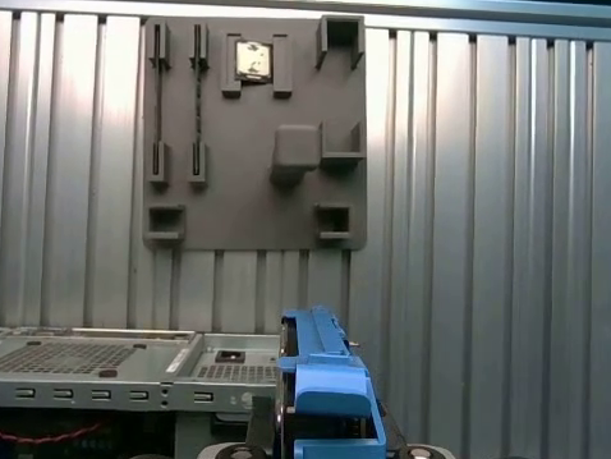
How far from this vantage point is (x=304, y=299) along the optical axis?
0.474m

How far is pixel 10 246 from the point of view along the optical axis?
0.450 m

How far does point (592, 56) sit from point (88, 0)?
0.493 metres

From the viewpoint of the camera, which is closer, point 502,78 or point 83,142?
point 83,142

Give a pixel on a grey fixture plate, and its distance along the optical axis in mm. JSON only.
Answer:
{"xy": [255, 136], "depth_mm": 466}

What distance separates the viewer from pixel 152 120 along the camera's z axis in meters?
0.458

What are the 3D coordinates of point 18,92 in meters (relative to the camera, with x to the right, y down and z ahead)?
(-0.266, -0.127, 0.456)

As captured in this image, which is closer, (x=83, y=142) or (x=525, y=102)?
(x=83, y=142)

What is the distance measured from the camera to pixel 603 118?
1.663 ft

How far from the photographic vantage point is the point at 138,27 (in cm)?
46.8

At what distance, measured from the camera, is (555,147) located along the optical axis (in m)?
0.501

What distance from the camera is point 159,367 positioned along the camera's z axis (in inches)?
12.96

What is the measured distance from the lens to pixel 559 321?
0.494 meters

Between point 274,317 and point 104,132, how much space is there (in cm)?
23.4

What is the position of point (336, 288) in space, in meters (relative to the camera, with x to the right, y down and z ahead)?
(0.029, 0.055, 0.475)

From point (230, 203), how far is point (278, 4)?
19.5 centimetres

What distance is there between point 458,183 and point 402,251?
0.085 metres

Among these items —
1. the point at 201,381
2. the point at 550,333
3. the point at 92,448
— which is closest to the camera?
the point at 201,381
